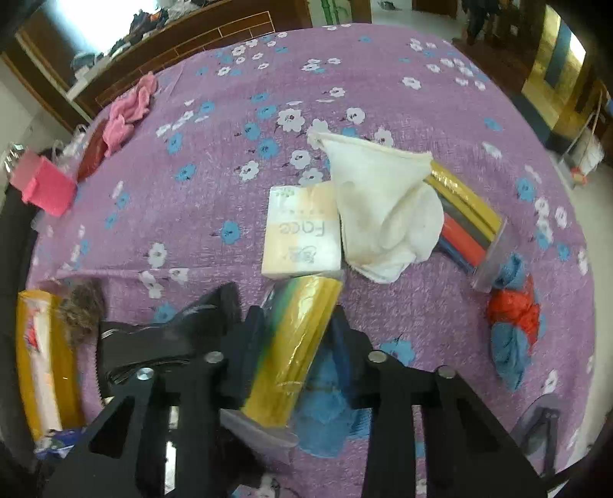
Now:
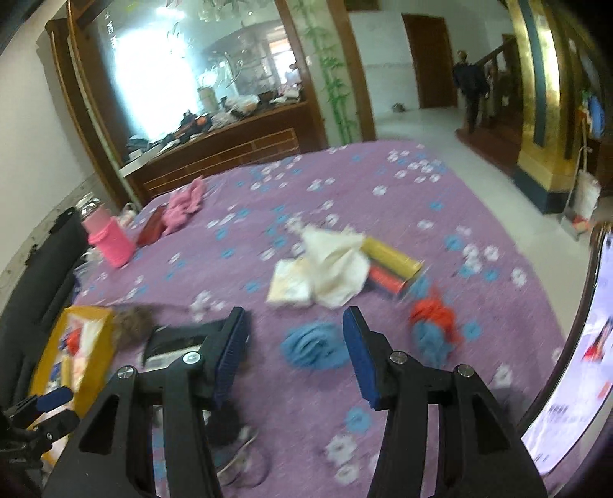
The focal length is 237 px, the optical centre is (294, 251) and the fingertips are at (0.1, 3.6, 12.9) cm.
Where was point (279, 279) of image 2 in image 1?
[280, 227]
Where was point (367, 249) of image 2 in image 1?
[434, 181]
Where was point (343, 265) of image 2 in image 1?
[407, 214]
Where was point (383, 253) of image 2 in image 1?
[456, 192]
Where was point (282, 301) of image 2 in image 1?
[293, 273]
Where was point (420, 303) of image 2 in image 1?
[509, 291]
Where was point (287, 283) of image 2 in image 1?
[297, 236]
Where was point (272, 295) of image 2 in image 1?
[271, 259]
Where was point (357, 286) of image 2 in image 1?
[423, 248]
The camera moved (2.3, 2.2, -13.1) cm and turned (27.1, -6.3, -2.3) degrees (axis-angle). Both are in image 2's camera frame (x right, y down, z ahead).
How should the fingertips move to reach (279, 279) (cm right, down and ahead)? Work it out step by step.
In image 1: (280, 227)
Lens distortion: small
Without the rotation = (280, 227) rotated by (-27.1, 6.3, 2.3) degrees = (305, 344)
Shift in y = 344 - 279 = 65 px
Pixels from centre = 344 - 251 = 93 px
Depth = (focal length * move down - pixels from centre * move ahead) / shift = (237 * 2.2 - 93 * (-13.1)) / 65 = (521.4 - (-1218.3)) / 65 = 1739.7 / 65 = 26.8 cm
Right of the camera = (x - centre x) * depth / focal length = (279 - 294) * 26.8 / 237 = -1.7 cm
Down from the camera = (y - centre y) * depth / focal length = (279 - 251) * 26.8 / 237 = 3.2 cm
Offset = (right, down, depth) - fingertips = (-1.7, 3.2, 26.8) - (0.1, 3.6, 12.9) = (-1.8, -0.4, 13.9) cm
Between the fingers? no
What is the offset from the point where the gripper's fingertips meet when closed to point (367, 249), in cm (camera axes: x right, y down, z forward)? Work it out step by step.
In image 1: (434, 181)
Lens distortion: too large to triangulate
Depth ~ 26.7 cm
Right of the camera ~ 8.5 cm
Down from the camera ~ -0.3 cm
Offset = (right, down, depth) - fingertips = (8.5, -0.3, 26.7) - (0.1, 3.6, 12.9) = (8.4, -3.9, 13.8) cm
Between the fingers? no
